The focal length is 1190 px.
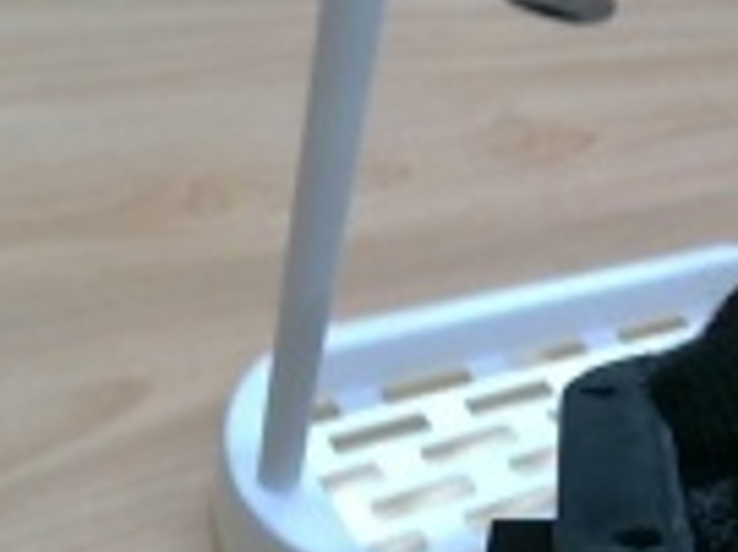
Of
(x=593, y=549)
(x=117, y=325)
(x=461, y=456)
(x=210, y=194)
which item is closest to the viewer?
(x=593, y=549)

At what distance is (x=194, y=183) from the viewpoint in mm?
320

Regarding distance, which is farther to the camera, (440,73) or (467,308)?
(440,73)

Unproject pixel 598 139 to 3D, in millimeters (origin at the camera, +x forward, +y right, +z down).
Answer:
(372, 72, -43)

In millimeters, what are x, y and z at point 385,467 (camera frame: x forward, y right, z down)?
(234, 4, 38)

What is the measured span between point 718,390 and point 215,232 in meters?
0.217

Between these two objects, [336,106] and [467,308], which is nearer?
[336,106]

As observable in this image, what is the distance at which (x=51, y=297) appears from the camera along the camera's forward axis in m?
0.278

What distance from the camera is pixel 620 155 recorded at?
0.367 m

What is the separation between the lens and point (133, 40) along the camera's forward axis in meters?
0.368

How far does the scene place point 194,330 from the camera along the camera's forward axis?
0.906 feet

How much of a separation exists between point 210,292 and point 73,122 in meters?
0.073

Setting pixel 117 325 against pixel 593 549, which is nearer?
pixel 593 549

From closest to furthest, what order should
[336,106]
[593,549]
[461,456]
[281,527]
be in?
[593,549], [336,106], [281,527], [461,456]

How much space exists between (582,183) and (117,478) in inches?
6.70

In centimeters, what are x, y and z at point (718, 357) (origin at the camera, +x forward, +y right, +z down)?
(10.4, 3.1, 0.7)

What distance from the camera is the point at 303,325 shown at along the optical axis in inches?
7.20

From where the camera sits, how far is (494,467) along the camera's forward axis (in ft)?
0.783

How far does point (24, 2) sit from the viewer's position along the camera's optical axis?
373mm

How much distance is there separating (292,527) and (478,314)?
7.4 centimetres

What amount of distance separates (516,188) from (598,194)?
25mm

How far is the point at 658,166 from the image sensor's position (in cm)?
36.5

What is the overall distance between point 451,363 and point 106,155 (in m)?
0.115
